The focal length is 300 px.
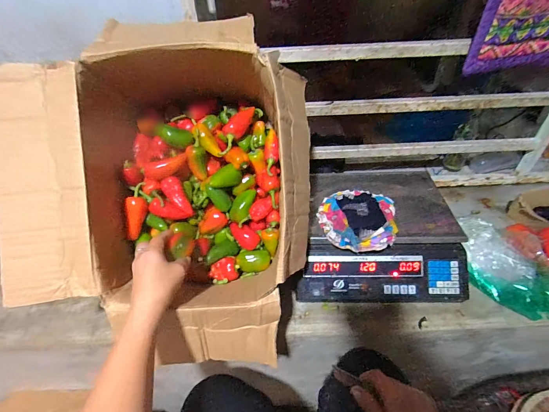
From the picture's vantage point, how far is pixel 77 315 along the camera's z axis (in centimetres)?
59.5

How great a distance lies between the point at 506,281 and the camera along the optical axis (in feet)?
1.970

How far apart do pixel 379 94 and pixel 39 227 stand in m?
0.750

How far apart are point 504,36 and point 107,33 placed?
722 mm

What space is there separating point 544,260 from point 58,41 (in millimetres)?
1080

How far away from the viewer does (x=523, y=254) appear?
599 mm

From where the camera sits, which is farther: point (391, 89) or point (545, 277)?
point (391, 89)

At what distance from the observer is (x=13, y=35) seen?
0.595m

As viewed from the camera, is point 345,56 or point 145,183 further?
point 345,56

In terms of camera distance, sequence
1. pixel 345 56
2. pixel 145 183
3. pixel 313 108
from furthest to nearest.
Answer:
1. pixel 313 108
2. pixel 345 56
3. pixel 145 183

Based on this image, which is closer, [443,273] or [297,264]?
[297,264]

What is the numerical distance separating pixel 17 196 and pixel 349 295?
571 mm

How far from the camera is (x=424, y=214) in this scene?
61.2 cm

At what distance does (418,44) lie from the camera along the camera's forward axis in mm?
611

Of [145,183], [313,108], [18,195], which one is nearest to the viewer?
[18,195]

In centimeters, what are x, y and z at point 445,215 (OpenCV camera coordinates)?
(35.3, 2.1, 61.2)

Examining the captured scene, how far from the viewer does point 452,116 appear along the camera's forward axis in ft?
2.541

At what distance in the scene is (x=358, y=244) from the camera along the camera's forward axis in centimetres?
55.7

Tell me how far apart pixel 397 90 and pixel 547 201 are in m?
0.518

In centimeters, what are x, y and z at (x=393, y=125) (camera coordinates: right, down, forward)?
(31.6, -21.2, 78.4)

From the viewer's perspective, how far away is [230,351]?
0.462m

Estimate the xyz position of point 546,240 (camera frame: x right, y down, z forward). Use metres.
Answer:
(0.550, 0.069, 0.599)

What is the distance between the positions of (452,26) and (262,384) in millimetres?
865
